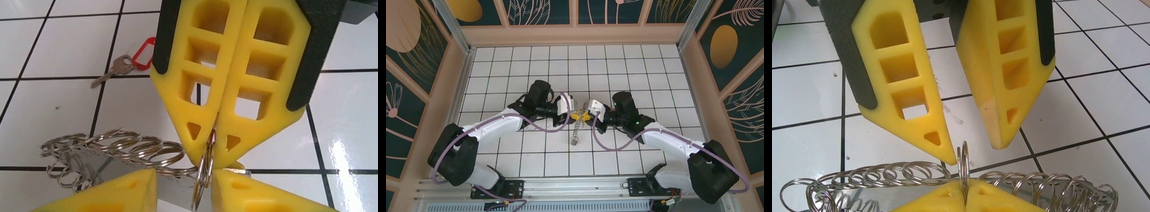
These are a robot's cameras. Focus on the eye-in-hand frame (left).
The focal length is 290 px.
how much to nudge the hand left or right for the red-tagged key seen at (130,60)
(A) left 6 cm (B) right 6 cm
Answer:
A
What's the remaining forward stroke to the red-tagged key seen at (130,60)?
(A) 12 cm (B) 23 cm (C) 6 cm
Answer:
B
